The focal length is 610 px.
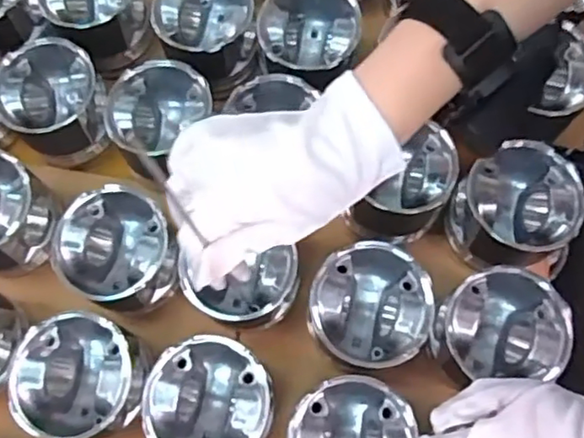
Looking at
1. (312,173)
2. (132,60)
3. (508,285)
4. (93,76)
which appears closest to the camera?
(312,173)

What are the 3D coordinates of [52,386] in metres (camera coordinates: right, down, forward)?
(-0.187, 0.131, 0.474)

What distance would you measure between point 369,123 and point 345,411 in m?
0.25

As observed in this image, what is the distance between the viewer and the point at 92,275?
0.51 meters

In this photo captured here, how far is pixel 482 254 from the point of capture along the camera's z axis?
53.4 centimetres

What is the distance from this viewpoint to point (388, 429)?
0.45 m

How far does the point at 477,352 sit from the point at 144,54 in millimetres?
424

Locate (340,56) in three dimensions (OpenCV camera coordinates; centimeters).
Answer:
(4.2, -14.2, 53.9)

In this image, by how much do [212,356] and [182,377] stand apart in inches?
1.59

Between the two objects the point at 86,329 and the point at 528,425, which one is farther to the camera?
the point at 86,329

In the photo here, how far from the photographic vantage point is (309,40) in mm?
601

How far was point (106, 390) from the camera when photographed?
0.46 m

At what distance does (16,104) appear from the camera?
1.800 feet

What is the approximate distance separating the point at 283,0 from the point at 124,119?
181mm

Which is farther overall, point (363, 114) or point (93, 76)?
point (93, 76)

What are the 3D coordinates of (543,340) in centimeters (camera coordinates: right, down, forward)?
(18.9, 9.2, 46.9)

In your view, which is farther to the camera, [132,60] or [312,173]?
[132,60]

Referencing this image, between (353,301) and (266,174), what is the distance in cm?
21.8

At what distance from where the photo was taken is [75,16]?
0.59 m

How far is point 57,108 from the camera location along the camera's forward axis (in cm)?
57.8

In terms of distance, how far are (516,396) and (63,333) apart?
1.109 feet

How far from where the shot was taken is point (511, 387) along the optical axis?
42.9cm

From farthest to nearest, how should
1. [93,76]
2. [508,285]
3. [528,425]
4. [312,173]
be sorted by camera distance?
1. [93,76]
2. [508,285]
3. [528,425]
4. [312,173]
